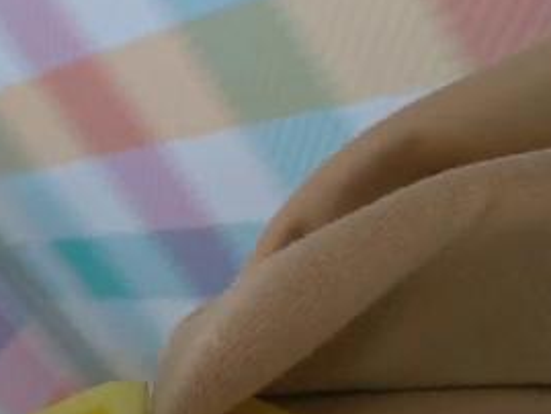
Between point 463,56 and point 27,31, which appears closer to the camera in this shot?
point 463,56

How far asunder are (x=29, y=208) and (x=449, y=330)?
0.758 metres

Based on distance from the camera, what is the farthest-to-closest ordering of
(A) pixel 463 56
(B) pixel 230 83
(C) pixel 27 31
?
(C) pixel 27 31 → (B) pixel 230 83 → (A) pixel 463 56

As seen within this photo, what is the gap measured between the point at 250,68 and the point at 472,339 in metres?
0.447

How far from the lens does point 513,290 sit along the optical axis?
0.305 feet

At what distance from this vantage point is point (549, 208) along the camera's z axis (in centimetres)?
8.9

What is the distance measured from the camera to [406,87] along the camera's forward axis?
483 mm

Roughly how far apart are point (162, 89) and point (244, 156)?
7.8 centimetres

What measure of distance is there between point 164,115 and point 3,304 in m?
0.419

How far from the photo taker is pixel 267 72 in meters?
0.524

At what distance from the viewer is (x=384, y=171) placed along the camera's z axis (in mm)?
109

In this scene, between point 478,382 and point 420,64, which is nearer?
point 478,382

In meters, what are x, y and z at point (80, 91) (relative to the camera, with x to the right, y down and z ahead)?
(-0.156, -0.093, 0.628)

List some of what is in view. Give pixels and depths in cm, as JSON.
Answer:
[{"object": "tan orange-brown cloth t-shirt", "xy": [527, 242], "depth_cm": 9.0}]

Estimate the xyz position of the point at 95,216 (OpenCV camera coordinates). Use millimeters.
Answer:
(-171, 9, 753)

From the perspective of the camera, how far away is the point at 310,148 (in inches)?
21.88

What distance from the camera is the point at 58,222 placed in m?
0.793

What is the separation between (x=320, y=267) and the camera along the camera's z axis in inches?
3.08
